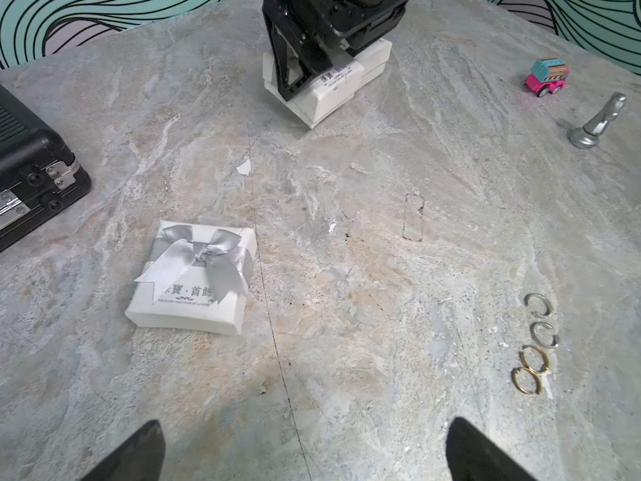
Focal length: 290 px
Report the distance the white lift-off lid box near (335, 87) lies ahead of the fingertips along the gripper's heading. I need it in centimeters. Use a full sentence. The fingertips would come level with the white lift-off lid box near (335, 87) after a forward move of 27.2cm.
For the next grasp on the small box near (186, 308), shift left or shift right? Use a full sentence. To center on the small box near (186, 308), the arm must translate left.
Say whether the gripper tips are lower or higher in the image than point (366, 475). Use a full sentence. In the image, the gripper tips appear higher than point (366, 475).
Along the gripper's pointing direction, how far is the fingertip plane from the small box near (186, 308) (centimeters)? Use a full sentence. Along where the gripper points, the separation between its tips and the small box near (186, 308) is 9.8cm.
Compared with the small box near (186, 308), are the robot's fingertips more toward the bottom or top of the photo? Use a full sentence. The robot's fingertips are closer to the bottom edge than the small box near (186, 308).
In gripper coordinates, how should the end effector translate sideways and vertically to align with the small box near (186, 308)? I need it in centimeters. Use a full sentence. To center the small box near (186, 308) on the tool axis, the gripper moves 8.0cm left and 2.5cm down.
